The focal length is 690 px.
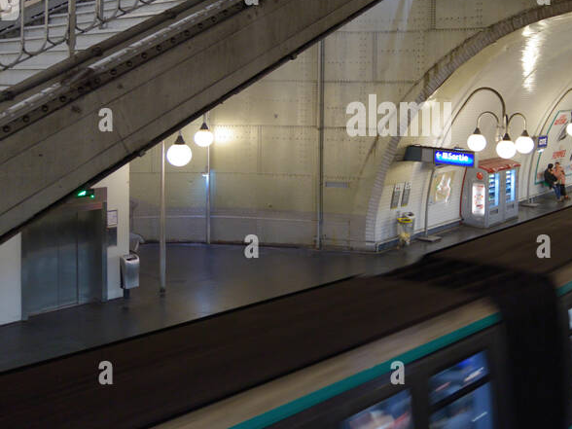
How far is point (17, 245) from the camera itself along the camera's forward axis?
35.3 ft

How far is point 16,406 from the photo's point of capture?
3.29 m

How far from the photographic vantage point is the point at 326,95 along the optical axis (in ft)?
48.4

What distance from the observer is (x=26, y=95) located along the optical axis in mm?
4617

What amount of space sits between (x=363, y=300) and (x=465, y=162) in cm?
903

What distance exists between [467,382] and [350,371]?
1.10 meters

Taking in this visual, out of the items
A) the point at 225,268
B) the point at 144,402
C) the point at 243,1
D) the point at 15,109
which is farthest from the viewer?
the point at 225,268

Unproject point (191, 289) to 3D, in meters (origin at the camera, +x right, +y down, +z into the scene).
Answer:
(-1.56, 1.26, 12.43)

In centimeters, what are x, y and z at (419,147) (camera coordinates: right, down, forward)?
(272, -136, 1377)

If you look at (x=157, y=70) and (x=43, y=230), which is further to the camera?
(x=43, y=230)

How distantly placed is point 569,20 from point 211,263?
27.5 feet

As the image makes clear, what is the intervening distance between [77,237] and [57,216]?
1.82 ft

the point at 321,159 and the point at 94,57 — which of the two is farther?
the point at 321,159

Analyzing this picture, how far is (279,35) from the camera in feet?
18.3

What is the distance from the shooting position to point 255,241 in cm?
1553

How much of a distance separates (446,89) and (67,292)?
7.82 meters

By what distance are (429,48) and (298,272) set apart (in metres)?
5.05

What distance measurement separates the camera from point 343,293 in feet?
16.1

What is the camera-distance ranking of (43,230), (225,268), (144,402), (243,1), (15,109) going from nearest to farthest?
(144,402) → (15,109) → (243,1) → (43,230) → (225,268)

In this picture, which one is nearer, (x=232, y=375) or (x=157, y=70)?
(x=232, y=375)

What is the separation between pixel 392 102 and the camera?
13.8 meters

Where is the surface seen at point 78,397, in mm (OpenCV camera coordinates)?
(-896, 801, 3330)

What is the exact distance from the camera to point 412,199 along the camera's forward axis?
1538 cm
